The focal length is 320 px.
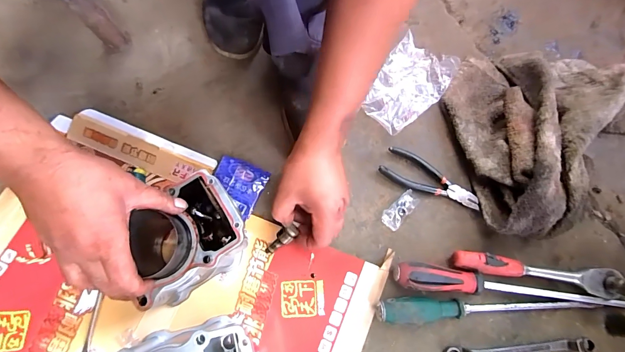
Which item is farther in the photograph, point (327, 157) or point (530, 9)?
point (530, 9)

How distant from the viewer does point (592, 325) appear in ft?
1.399

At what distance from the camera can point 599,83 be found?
44.5cm

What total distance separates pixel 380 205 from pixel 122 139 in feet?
1.273

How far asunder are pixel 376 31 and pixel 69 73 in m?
0.475

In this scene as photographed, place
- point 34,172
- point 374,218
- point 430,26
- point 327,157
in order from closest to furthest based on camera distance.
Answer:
point 34,172 < point 327,157 < point 374,218 < point 430,26

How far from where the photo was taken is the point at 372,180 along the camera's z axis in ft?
1.543

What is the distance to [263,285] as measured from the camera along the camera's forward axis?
435mm

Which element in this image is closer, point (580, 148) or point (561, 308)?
point (580, 148)

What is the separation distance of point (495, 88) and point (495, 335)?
1.210 ft

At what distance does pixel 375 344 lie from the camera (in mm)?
420

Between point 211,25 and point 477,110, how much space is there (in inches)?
17.00

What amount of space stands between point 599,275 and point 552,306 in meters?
0.078

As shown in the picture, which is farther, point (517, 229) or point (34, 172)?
point (517, 229)

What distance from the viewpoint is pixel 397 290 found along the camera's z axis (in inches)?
17.29

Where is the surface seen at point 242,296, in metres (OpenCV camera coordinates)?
(-0.094, 0.163, 0.432)

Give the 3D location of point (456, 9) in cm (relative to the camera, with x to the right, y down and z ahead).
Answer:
(25.7, -29.4, 56.9)

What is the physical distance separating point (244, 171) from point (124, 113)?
205 mm

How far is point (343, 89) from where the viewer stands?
328 millimetres

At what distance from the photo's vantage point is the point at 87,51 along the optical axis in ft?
1.730

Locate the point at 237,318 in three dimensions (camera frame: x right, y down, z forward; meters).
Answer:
(-0.100, 0.190, 0.426)

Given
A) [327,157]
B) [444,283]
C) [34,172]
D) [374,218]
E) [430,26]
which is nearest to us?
[34,172]

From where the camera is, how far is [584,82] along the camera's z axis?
1.528ft
